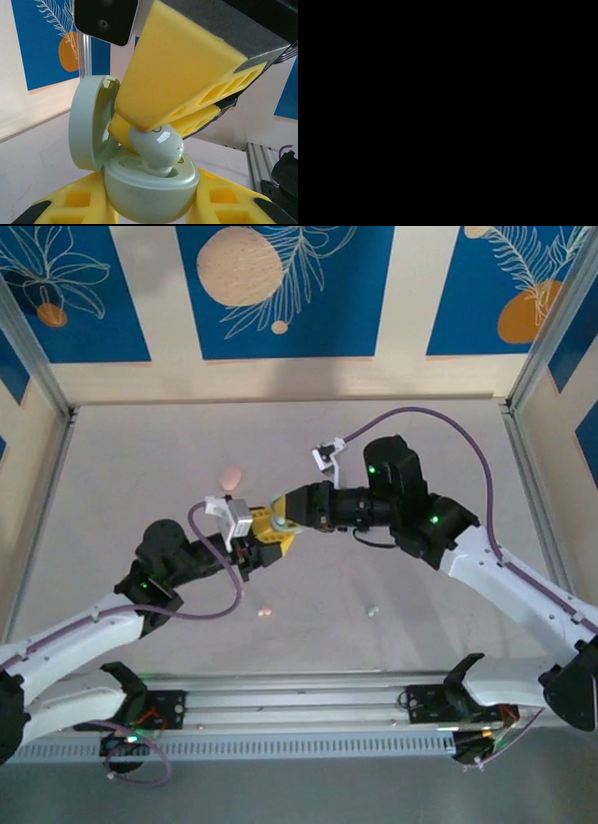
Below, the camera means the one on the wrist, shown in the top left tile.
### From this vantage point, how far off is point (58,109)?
758 mm

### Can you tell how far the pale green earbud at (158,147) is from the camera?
60 mm

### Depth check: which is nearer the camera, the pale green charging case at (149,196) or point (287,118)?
the pale green charging case at (149,196)

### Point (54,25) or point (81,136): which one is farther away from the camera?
point (54,25)

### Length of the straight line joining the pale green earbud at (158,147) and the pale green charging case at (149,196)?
20 mm

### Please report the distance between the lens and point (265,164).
573 mm

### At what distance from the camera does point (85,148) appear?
70 mm

